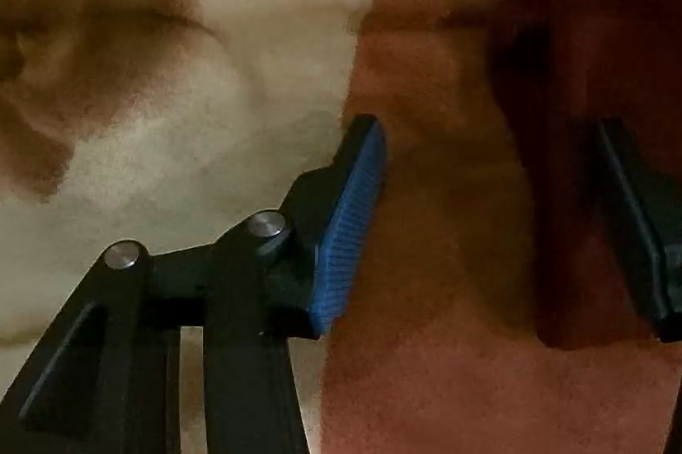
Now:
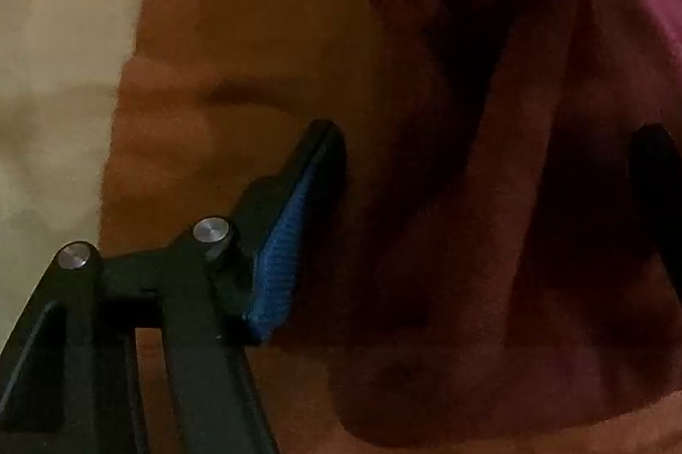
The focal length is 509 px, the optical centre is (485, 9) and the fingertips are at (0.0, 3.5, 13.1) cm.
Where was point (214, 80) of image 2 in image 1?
[445, 9]
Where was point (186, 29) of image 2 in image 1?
out of view
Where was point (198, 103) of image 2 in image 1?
[436, 28]
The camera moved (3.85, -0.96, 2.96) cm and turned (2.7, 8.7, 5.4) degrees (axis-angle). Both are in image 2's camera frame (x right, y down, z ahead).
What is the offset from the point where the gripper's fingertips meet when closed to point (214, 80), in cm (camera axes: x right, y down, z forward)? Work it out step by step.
Match in image 1: (445, 9)
Lens distortion: too large to triangulate
Depth by eye ≈ 12.0 cm
Right of the camera ≈ -7.2 cm
Down from the camera ≈ 1.9 cm
Offset = (right, down, depth) - fingertips = (-7.2, 1.9, 12.0) - (0.0, 3.5, 13.1) = (-7.2, -1.6, -1.1) cm
Between the fingers? no
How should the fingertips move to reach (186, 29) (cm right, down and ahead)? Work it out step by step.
Match in image 1: out of view, so can't triangulate
Depth by eye ≈ 12.6 cm
Right of the camera ≈ -8.4 cm
Down from the camera ≈ 0.6 cm
Offset = (right, down, depth) - fingertips = (-8.4, 0.6, 12.6) - (0.0, 3.5, 13.1) = (-8.4, -2.9, -0.5) cm
Between the fingers? no
